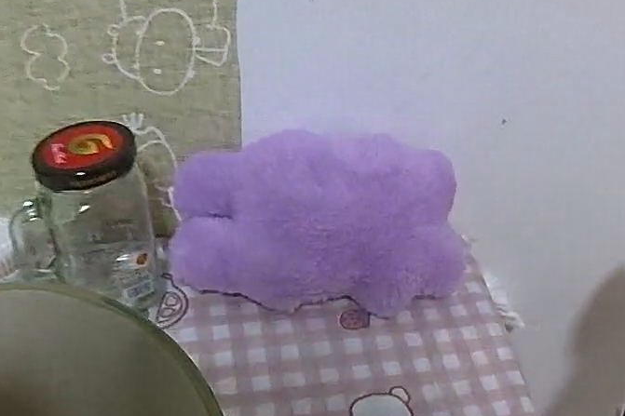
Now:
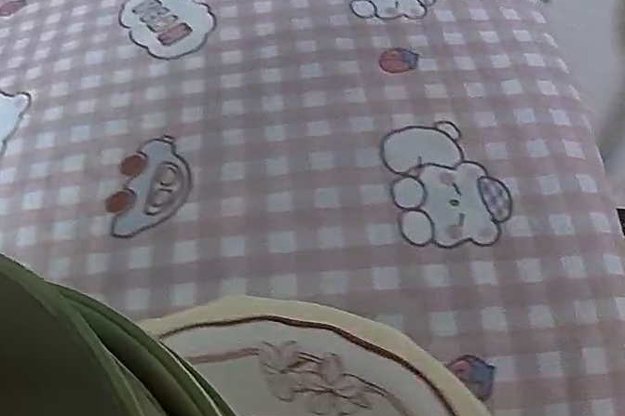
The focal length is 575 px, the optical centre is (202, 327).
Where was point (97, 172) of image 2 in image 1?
out of view
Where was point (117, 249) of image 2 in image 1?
out of view
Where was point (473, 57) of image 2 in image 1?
out of view
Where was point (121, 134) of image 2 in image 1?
out of view
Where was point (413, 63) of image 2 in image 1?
out of view
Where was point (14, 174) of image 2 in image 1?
out of view
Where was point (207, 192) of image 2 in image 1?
out of view
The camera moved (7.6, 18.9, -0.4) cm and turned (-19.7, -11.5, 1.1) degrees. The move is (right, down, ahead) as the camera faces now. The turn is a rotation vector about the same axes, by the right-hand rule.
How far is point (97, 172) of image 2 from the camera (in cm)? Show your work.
Same point in image 1: out of view, so can't triangulate
Depth by eye ≈ 32.5 cm
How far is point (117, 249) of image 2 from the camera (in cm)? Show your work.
Same point in image 1: out of view, so can't triangulate
Depth by eye ≈ 30.1 cm
